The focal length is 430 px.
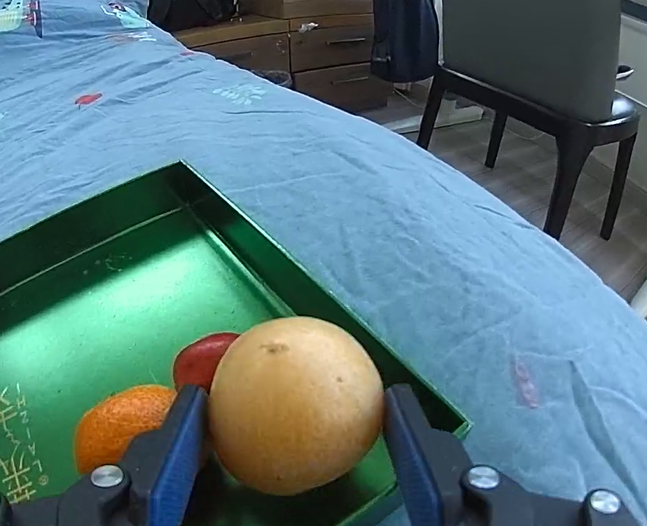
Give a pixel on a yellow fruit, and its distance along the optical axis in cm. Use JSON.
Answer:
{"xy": [297, 413], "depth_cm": 10.0}

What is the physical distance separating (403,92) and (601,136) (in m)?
1.209

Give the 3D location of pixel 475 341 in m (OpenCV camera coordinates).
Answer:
(0.063, 0.032, 0.170)

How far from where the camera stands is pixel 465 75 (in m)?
0.847

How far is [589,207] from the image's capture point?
3.944 feet

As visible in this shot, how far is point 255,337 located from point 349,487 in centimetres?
6.5

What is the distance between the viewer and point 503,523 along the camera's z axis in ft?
0.199

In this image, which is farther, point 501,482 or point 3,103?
point 3,103

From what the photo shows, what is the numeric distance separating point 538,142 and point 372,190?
5.258ft

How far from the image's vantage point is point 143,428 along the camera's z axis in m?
0.112

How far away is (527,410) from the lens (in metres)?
0.145

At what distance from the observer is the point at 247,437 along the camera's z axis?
10.0 centimetres

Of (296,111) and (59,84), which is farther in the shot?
(59,84)

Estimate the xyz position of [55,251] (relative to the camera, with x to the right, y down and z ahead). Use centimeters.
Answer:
(-15.8, -0.9, 22.0)

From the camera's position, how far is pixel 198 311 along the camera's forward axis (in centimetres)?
19.6

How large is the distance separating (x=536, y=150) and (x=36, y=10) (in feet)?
5.747

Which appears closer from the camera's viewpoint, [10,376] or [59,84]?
[10,376]

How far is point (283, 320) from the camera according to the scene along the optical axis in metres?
0.121
